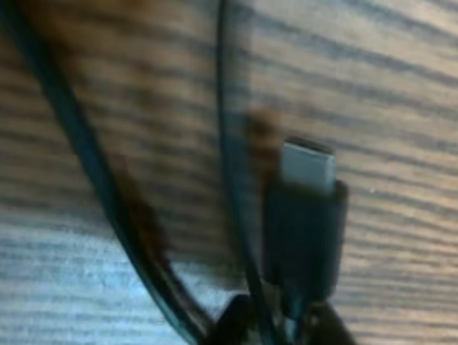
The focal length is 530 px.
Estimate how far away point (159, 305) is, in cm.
9.8
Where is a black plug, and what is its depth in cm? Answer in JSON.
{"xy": [304, 209], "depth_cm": 9.2}
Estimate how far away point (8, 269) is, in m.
0.089
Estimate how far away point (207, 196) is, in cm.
9.0
